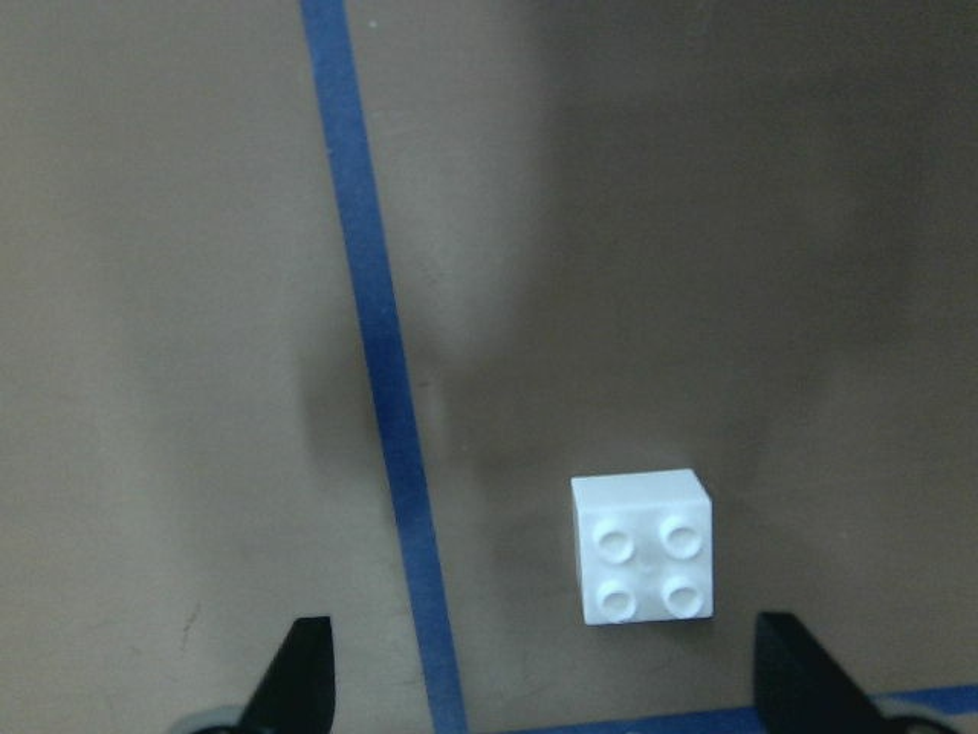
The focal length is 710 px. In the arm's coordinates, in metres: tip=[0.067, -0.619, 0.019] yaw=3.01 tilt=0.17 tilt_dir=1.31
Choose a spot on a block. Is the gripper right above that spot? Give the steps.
Block: pixel (642, 545)
Where the gripper would land: (542, 560)
Offset right in the picture: about 0.023 m
Offset up in the picture: about 0.014 m
Picture right, in the arm's axes = (cos(yaw), sin(yaw)) = (cos(3.01), sin(3.01)) = (-0.991, 0.131)
Picture up, in the arm's axes = (-sin(yaw), cos(yaw)) = (-0.131, -0.991)
Move = offset right * picture right + offset up * picture up = 0.023 * (-0.991, 0.131) + 0.014 * (-0.131, -0.991) = (-0.025, -0.011) m
New position = tip + move = (0.067, -0.619) + (-0.025, -0.011) = (0.042, -0.630) m
Length of the move = sqrt((-0.025)^2 + (-0.011)^2) = 0.027 m
Lined up (within 0.02 m)? 0.027 >= 0.02, so no
